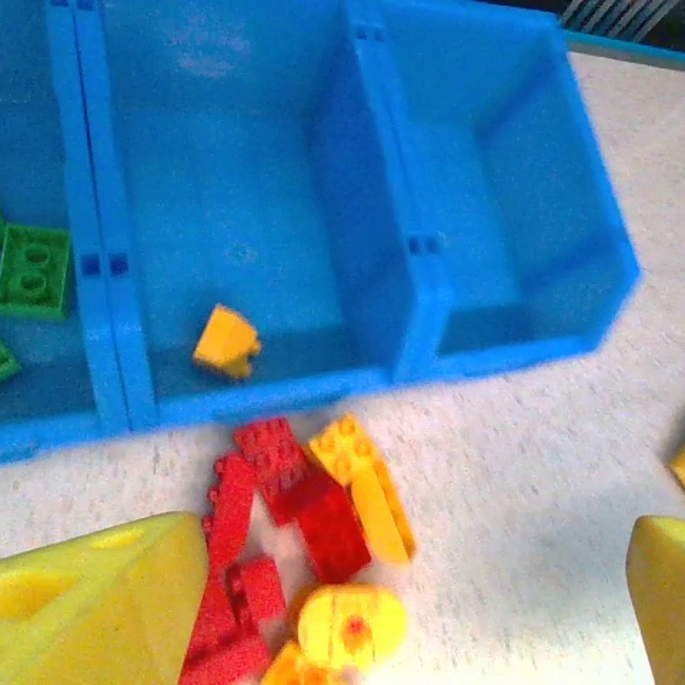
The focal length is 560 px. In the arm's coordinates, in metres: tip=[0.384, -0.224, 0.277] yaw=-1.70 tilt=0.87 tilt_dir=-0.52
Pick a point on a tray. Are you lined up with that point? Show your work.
Tray: pixel (278, 393)
Spot straight below the gripper: (237, 525)
Offset right in the image ≈ 0.011 m
Offset up in the image ≈ 0.069 m
Image right, in the arm's axes = (cos(yaw), sin(yaw)) = (cos(-1.70), sin(-1.70)) = (-0.129, -0.992)
Image up, in the arm's axes = (-sin(yaw), cos(yaw)) = (0.992, -0.129)
Move = offset right × image right + offset up × image up = 0.011 × (-0.129, -0.992) + 0.069 × (0.992, -0.129) = (0.067, -0.020) m
Target = tip + move = (0.384, -0.224) + (0.067, -0.020) = (0.451, -0.244) m
Distance to move = √(0.067² + (-0.020)²) = 0.070 m
Lined up (within 0.02 m)? 0.070 ≥ 0.02, so no
